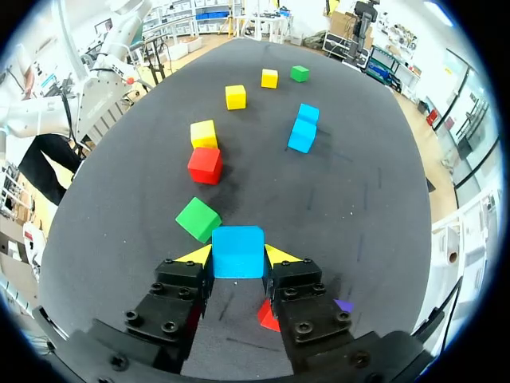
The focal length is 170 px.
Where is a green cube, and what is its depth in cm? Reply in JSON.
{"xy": [198, 219], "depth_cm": 14.3}
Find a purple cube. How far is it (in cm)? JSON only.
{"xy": [345, 304], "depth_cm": 10.4}
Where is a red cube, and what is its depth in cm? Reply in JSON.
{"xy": [268, 315], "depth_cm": 10.6}
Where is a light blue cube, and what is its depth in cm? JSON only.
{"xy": [237, 251], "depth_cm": 8.5}
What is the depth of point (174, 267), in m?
0.068
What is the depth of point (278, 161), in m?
0.207
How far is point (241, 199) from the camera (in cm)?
18.4
